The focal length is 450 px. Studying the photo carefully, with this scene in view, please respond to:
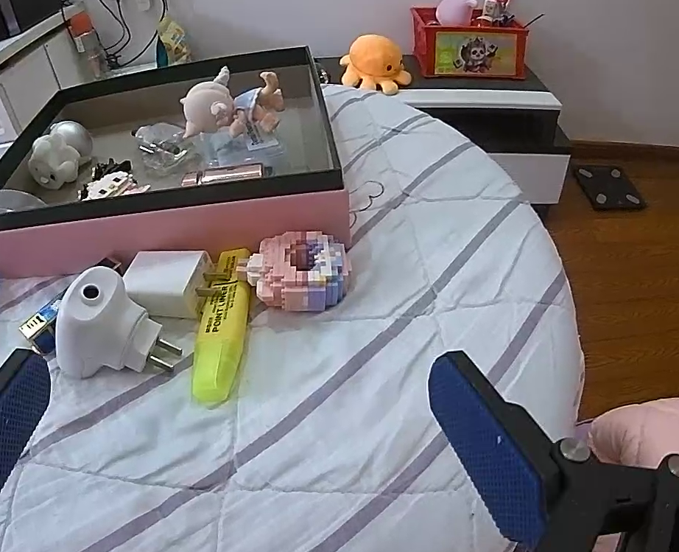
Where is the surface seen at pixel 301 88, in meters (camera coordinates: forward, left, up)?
(0.438, 0.034, 0.192)

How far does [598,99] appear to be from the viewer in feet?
4.748

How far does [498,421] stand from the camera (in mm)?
86

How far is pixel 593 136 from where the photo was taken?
155.6cm

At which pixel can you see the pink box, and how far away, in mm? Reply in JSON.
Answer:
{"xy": [169, 223], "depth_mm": 260}

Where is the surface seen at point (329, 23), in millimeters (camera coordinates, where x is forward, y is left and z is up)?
(1284, 0, 789)

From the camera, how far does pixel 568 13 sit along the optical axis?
123.0 cm

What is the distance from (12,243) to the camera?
0.254 meters

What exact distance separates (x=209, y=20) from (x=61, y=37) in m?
0.491

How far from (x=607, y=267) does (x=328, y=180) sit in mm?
1273

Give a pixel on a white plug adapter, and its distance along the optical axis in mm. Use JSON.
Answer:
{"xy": [101, 321], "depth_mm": 202}

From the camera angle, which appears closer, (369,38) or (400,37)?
(369,38)

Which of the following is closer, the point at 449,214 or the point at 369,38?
the point at 449,214

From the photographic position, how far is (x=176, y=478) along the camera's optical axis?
18.6 centimetres

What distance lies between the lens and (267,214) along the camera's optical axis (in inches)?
10.42

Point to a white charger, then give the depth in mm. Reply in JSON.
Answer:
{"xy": [167, 281], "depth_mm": 246}

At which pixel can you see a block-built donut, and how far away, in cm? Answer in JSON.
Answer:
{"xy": [303, 271], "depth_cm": 24.8}

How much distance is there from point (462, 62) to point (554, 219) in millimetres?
578

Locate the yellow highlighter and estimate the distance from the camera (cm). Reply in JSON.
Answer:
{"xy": [218, 337], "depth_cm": 23.1}

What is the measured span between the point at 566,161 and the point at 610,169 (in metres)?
0.532

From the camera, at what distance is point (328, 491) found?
18.3cm
